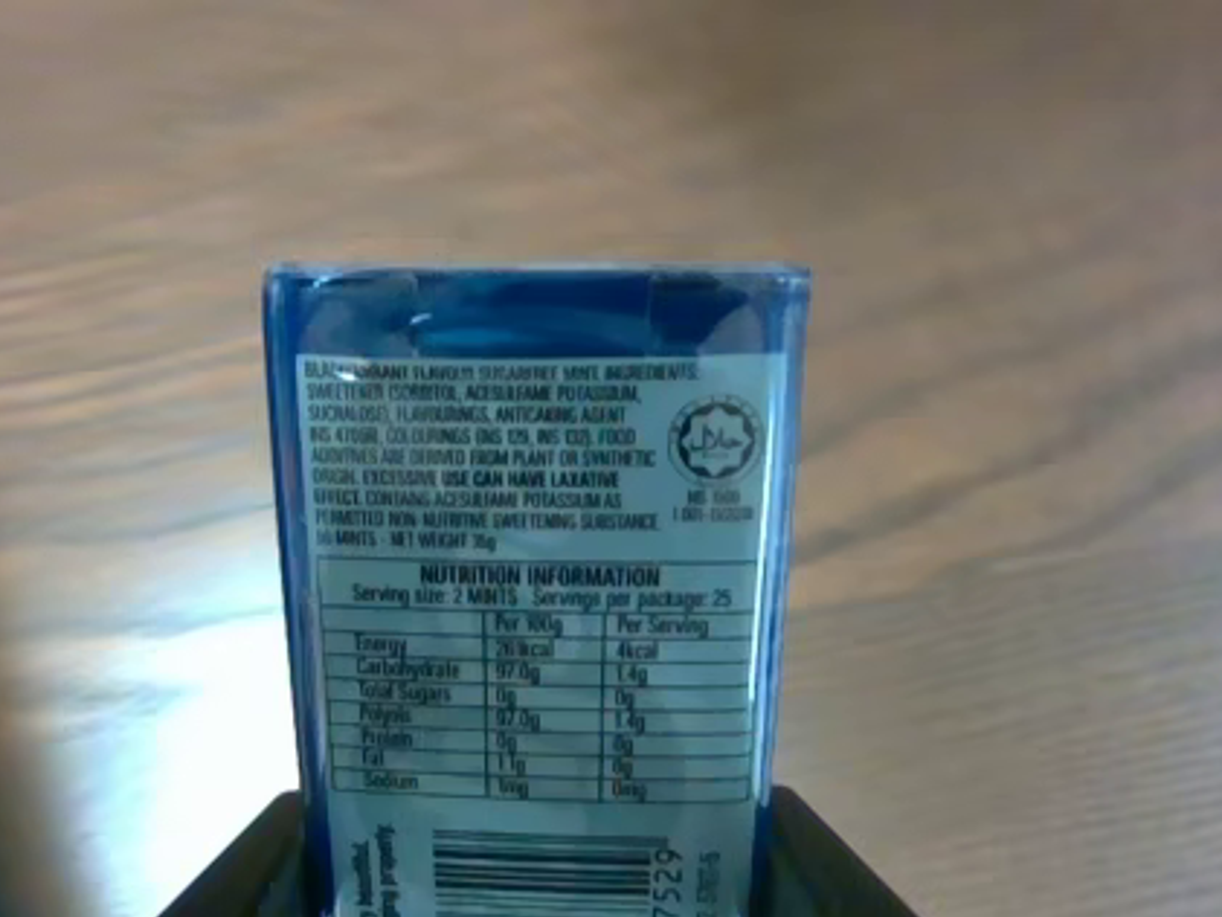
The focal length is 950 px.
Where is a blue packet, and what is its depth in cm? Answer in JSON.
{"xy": [538, 416], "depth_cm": 6.8}
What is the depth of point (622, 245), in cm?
20.9
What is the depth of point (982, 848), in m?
0.239
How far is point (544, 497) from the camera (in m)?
0.069
